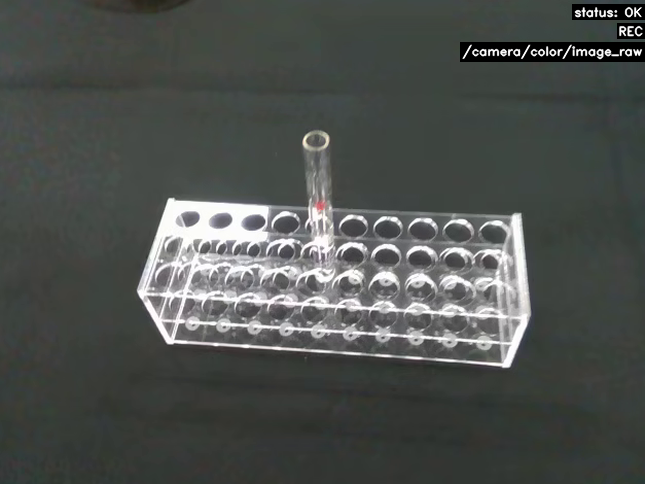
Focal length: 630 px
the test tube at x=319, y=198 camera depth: 40.4 cm.
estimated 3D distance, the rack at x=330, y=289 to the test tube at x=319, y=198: 6.6 cm.
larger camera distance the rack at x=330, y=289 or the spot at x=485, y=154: The spot at x=485, y=154.
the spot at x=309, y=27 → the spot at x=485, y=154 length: 25.7 cm.
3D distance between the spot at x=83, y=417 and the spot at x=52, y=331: 7.9 cm.
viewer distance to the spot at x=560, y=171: 54.8 cm.
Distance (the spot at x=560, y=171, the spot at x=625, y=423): 22.4 cm.
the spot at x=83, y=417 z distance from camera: 44.0 cm.
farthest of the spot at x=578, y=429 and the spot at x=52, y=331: The spot at x=52, y=331.
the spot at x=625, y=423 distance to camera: 41.5 cm.
